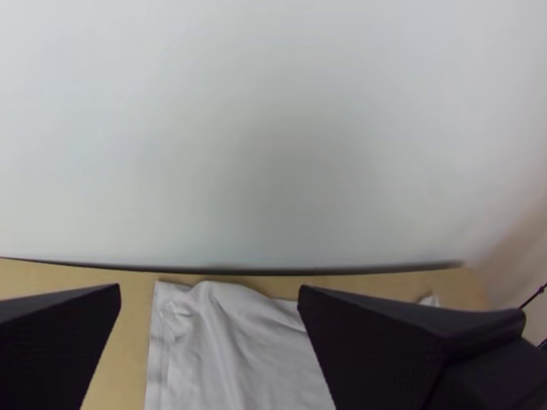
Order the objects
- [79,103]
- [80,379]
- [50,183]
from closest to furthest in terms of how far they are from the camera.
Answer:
[80,379]
[79,103]
[50,183]

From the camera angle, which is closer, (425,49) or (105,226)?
(425,49)

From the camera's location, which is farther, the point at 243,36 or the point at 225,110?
the point at 225,110

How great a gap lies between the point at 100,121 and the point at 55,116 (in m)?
0.047

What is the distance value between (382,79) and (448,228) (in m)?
0.496

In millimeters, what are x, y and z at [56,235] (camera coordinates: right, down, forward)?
(-291, 41, 339)

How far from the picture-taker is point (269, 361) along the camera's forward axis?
40.2 cm

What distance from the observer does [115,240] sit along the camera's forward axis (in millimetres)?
382

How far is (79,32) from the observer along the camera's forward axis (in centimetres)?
18.6

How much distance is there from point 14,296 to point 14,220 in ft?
0.376

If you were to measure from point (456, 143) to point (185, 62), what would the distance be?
432mm

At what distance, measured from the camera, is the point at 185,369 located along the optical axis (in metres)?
0.348

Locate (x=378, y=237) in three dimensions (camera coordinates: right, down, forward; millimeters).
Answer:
(208, 62, 579)

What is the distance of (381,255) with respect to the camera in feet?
2.089

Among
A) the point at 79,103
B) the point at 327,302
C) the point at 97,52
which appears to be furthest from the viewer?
the point at 79,103

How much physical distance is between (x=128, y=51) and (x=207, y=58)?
0.233ft

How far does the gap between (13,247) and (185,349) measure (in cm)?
29.8

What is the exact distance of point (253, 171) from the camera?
367 millimetres

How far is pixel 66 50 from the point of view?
0.192 m

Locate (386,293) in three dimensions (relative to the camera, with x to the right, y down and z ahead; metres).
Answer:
(0.244, 0.181, 0.598)

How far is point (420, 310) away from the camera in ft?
0.213

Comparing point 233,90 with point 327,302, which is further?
point 233,90

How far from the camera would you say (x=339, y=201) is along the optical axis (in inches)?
18.16
